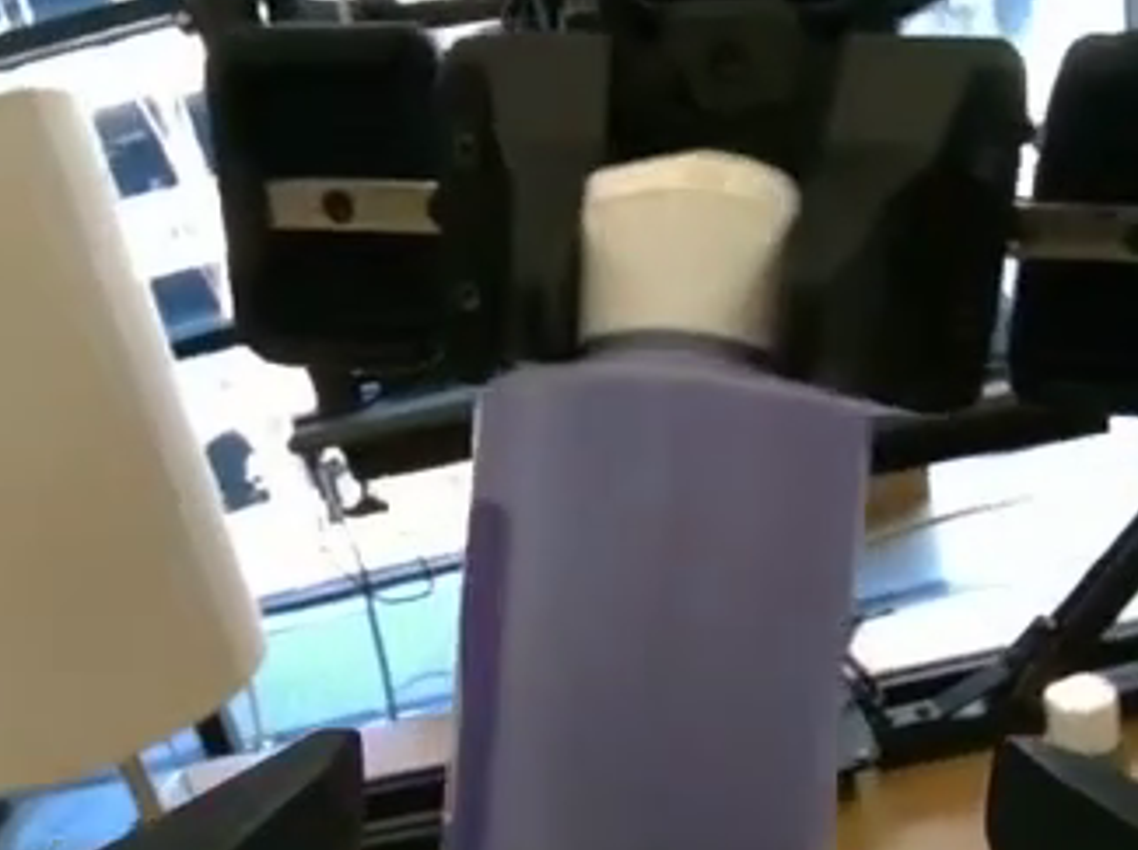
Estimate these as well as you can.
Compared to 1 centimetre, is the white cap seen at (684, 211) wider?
Yes.

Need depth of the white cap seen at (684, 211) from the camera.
~14.0 centimetres.

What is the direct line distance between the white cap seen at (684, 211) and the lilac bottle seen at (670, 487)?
~3.8 centimetres.

